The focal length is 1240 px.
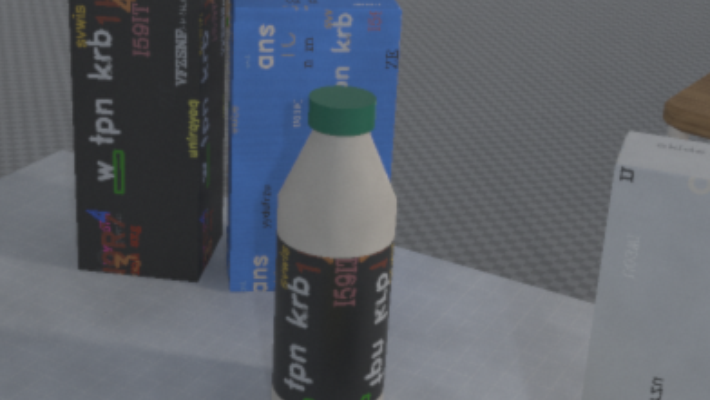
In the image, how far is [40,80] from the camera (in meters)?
2.89

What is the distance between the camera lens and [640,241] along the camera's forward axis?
1.522 feet

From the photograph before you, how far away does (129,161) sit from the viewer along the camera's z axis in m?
0.69

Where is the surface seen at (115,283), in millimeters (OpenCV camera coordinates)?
(-139, 48, 716)

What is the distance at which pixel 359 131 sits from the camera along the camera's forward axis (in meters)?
0.54

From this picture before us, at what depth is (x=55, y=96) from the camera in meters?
2.80

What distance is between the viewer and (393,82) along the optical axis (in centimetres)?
67.3

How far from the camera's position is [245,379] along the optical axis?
2.077ft

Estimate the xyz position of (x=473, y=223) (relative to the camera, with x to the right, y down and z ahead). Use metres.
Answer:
(0.221, 0.044, 2.308)

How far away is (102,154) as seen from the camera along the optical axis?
27.32 inches
